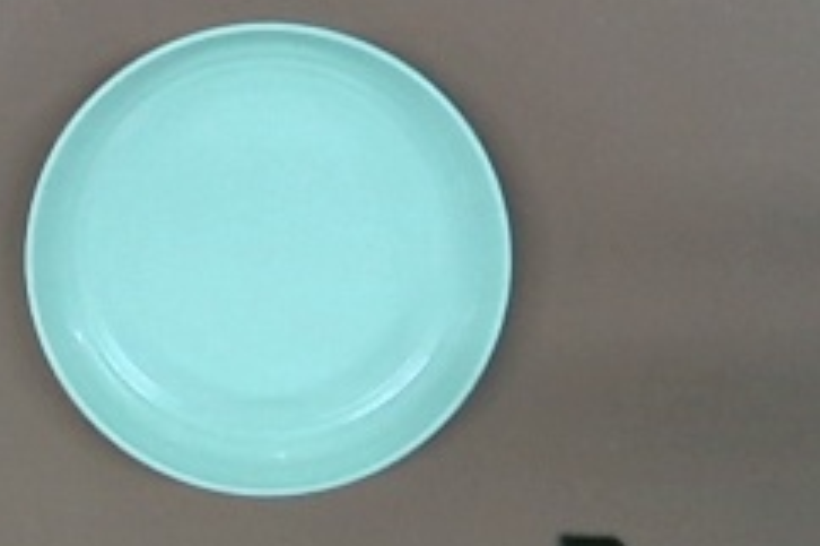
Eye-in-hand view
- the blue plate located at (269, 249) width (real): 19.8 cm
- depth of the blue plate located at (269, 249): 55.7 cm
